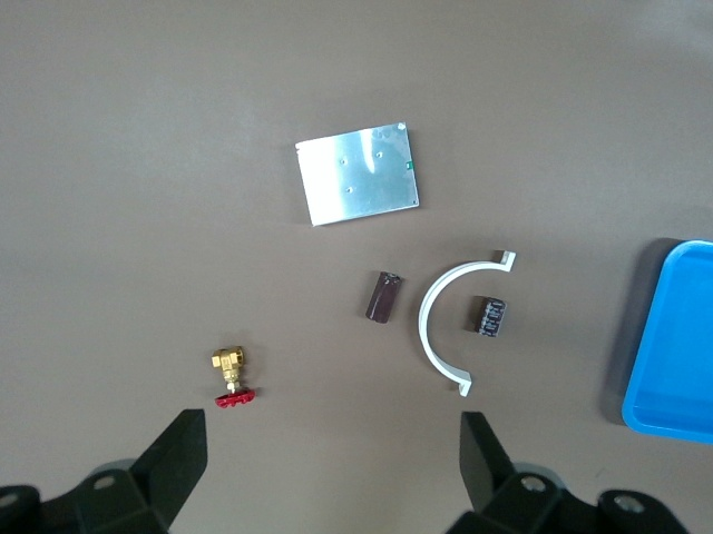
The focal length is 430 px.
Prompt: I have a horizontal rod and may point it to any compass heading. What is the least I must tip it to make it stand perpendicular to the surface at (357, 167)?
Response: About 88 deg

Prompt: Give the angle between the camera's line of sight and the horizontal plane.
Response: About 81 deg

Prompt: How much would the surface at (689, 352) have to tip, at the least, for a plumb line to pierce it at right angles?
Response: About 0 deg

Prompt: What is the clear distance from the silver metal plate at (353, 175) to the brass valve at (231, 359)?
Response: About 0.20 m

